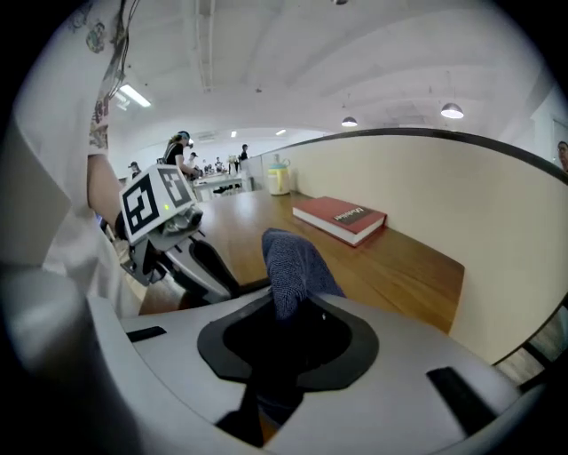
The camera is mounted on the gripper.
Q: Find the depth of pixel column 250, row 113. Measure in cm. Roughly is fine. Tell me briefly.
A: Around 351 cm.
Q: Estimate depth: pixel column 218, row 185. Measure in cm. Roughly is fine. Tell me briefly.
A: 168 cm.
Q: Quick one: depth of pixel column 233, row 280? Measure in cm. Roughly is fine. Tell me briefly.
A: Around 18 cm.
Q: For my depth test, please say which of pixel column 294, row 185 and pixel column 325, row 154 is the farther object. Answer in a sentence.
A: I'd go with pixel column 294, row 185.
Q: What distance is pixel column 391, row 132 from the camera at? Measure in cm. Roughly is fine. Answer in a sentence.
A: Pixel column 391, row 132 sits about 26 cm away.
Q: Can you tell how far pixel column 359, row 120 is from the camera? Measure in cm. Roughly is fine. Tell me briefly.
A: Somewhere near 402 cm.
